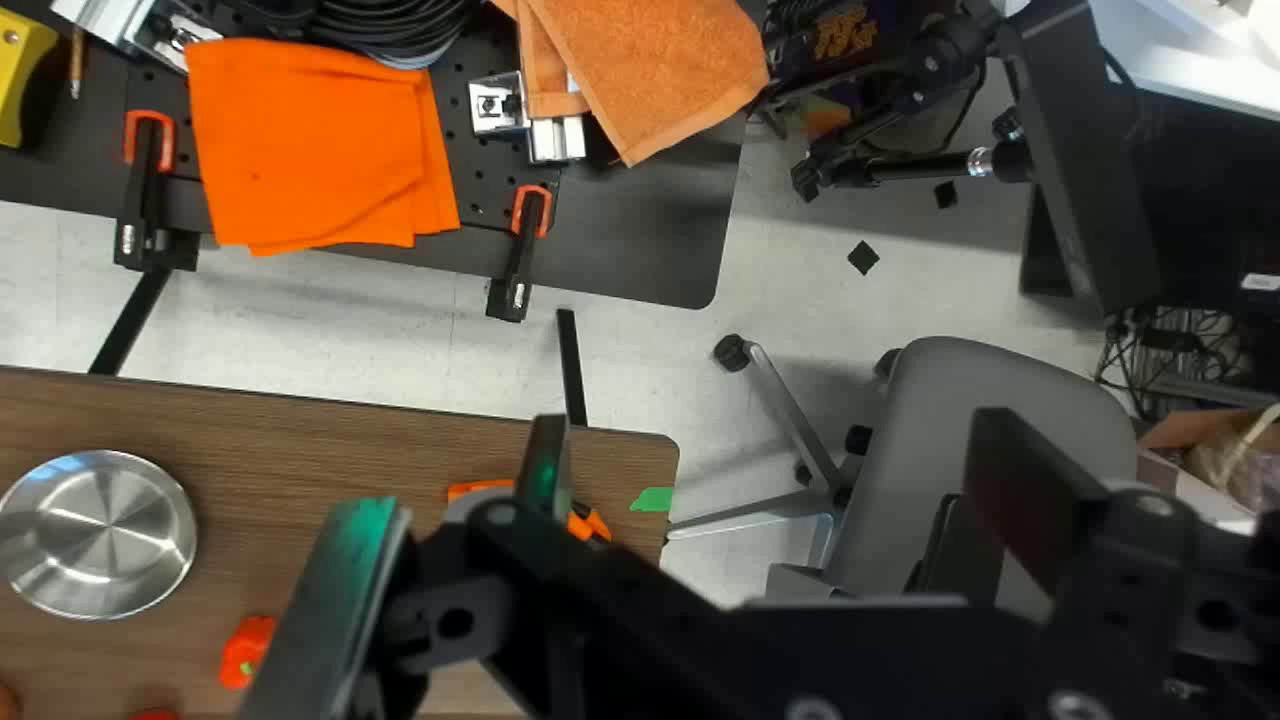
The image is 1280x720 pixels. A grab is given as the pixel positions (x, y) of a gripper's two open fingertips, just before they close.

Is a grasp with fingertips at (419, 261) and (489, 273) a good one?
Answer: No

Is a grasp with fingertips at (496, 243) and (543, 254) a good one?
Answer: Yes

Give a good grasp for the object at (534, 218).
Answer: [[499, 245], [541, 258]]

